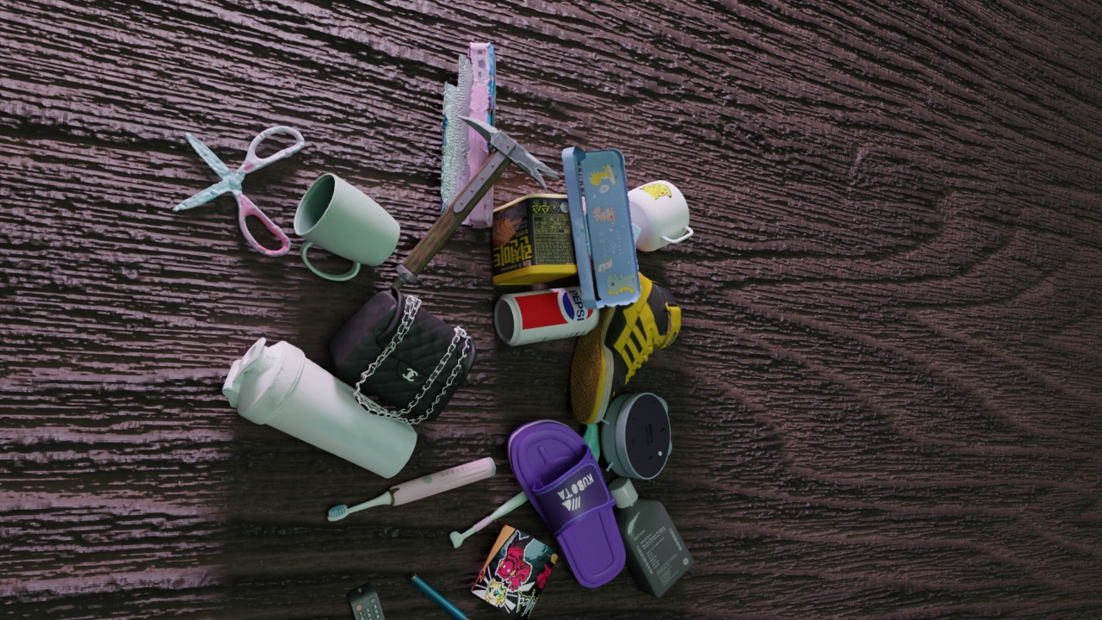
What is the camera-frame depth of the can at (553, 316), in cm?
107.9
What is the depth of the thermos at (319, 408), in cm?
91.6
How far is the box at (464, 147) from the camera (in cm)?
103.1
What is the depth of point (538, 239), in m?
1.003
